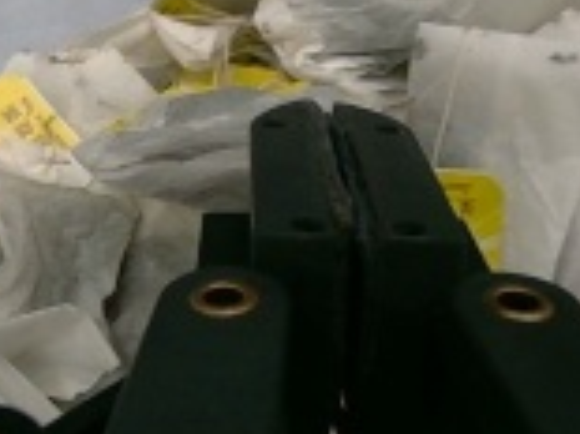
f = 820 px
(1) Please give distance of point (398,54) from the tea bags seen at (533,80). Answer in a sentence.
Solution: The Euclidean distance from point (398,54) to the tea bags seen at (533,80) measures 0.039 m.
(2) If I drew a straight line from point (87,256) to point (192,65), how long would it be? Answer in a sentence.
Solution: The segment joining point (87,256) and point (192,65) has a length of 0.053 m.
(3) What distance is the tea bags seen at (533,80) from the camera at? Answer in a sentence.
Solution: The tea bags seen at (533,80) lie at roughly 0.156 m from the camera.
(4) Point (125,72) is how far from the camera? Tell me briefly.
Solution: The camera's distance to point (125,72) comes out to 0.182 m.
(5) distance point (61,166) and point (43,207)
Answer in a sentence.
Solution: The vector from point (61,166) to point (43,207) has a length of 0.012 m.
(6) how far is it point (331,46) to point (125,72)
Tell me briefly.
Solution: The distance of point (331,46) from point (125,72) is about 0.047 m.
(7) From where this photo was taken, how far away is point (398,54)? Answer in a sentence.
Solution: From the viewpoint of this photo, point (398,54) is 0.186 m away.
